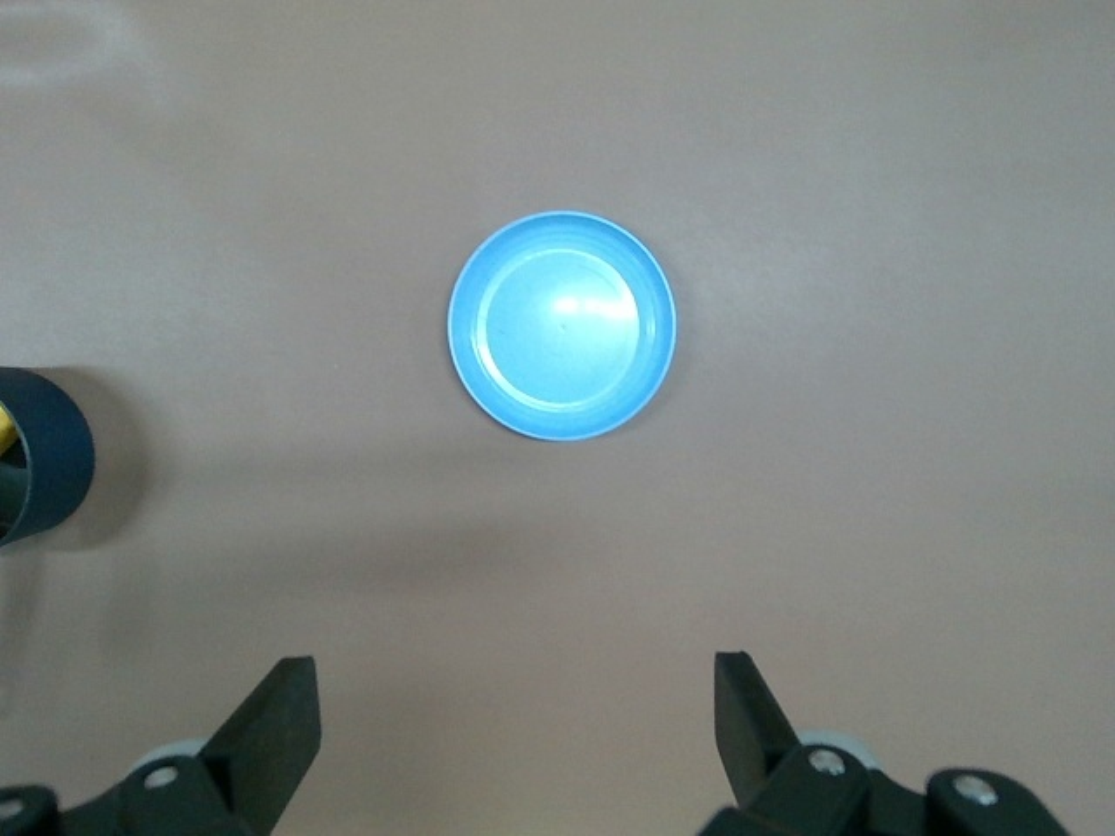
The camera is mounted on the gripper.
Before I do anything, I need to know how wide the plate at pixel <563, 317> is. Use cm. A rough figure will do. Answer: 20 centimeters
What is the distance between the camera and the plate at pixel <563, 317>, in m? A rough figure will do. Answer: 0.60 meters
